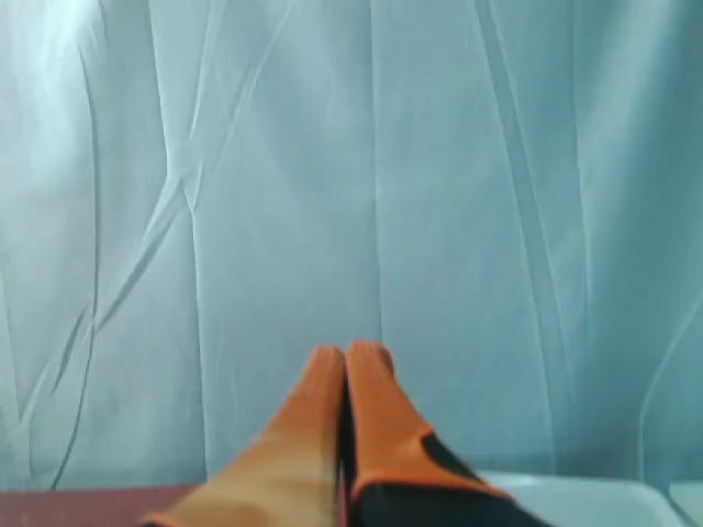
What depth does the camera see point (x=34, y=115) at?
~722 millimetres
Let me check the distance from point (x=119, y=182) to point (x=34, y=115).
~138 millimetres
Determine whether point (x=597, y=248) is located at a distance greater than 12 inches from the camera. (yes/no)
Yes
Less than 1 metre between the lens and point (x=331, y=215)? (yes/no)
Yes
